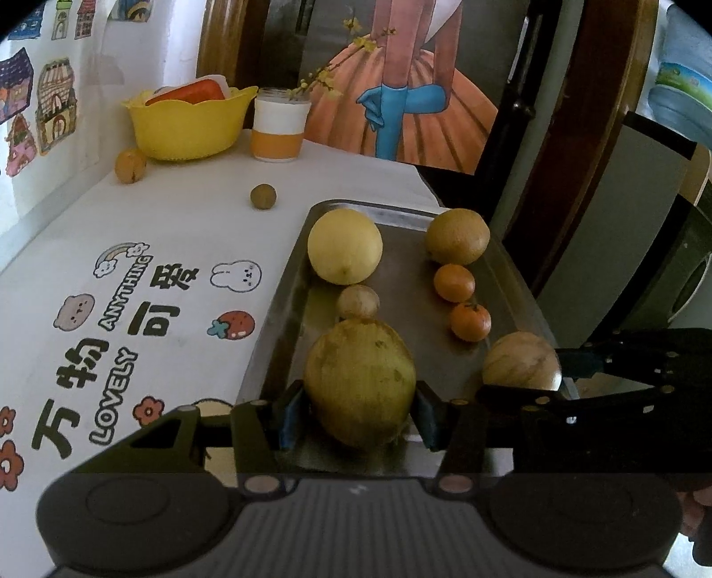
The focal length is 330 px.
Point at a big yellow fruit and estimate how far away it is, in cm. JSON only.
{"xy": [345, 245], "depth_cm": 22.7}
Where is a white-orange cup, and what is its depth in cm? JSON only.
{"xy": [280, 117], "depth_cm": 39.6}
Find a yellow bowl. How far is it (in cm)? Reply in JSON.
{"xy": [169, 129], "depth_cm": 33.1}
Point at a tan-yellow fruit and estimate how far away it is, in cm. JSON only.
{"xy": [458, 235], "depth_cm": 27.1}
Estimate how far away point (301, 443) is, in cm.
15.2
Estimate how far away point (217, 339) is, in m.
0.190
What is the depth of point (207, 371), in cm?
17.1
